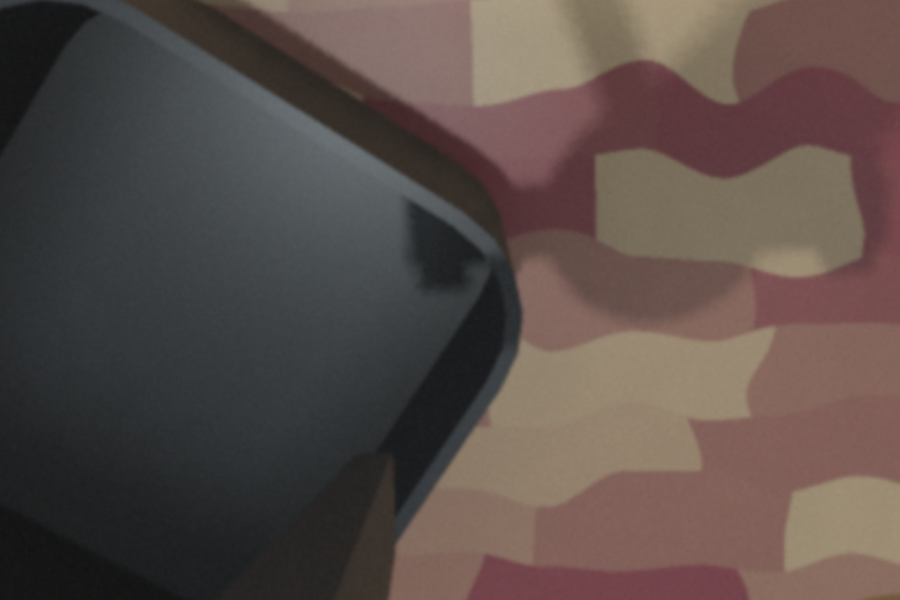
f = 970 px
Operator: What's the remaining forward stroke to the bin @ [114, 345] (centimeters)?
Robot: 12.7 centimeters
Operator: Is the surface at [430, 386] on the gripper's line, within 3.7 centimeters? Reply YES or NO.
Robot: NO
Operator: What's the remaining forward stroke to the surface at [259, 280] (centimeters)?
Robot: 13.0 centimeters
